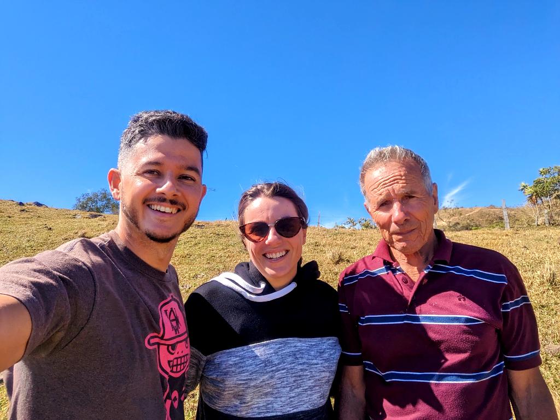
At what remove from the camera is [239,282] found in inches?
87.6

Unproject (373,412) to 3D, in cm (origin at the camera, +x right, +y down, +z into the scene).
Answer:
(60, 131, 205)

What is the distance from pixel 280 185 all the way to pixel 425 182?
1066mm

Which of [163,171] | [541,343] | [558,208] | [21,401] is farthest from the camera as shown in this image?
[558,208]

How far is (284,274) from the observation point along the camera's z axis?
2.23 meters

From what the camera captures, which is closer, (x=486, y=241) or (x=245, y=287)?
(x=245, y=287)

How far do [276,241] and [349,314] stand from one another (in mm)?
725

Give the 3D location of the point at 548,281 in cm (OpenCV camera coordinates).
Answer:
(584, 155, 693)

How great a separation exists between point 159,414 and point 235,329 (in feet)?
2.11

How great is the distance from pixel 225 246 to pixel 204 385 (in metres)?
13.3

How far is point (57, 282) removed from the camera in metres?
1.18

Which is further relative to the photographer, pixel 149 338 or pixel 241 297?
pixel 241 297

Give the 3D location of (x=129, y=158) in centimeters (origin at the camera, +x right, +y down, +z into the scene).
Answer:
(-92, -31, 194)

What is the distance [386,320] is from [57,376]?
1.74 meters

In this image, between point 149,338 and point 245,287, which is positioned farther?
point 245,287

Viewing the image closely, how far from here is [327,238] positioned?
1598 cm

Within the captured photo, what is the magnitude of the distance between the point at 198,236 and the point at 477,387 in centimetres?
1699

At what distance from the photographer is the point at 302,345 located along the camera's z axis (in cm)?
206

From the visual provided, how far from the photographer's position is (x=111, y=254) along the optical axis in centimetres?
166

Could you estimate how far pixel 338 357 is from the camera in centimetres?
218

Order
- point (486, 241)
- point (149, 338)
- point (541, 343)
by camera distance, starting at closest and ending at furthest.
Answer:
point (149, 338) → point (541, 343) → point (486, 241)

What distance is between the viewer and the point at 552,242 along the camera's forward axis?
38.3 feet

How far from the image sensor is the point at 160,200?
186 cm
